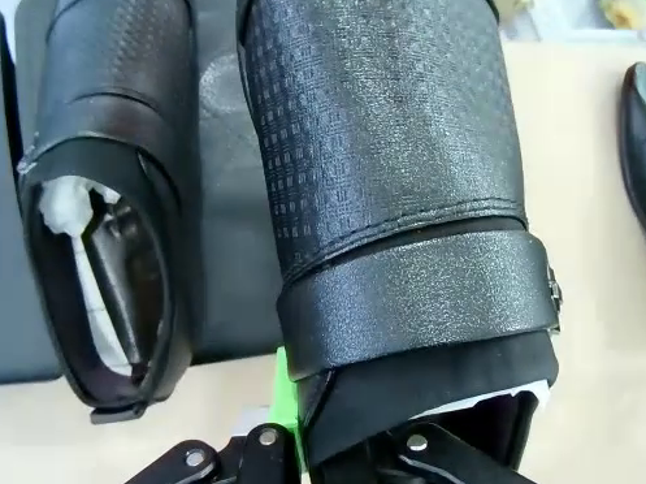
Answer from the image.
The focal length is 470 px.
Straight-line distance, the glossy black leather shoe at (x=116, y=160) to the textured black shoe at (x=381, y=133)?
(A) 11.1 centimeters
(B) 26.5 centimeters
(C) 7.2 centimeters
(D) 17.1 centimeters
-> A
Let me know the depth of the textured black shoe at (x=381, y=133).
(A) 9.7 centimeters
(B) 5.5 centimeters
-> A
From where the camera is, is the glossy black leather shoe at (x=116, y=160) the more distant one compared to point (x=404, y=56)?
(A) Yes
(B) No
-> A
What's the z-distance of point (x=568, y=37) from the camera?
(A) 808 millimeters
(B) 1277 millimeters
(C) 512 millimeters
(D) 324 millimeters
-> B
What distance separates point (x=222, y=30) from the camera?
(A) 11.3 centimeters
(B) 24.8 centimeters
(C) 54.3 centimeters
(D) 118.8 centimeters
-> B
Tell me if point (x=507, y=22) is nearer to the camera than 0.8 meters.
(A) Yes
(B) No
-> B
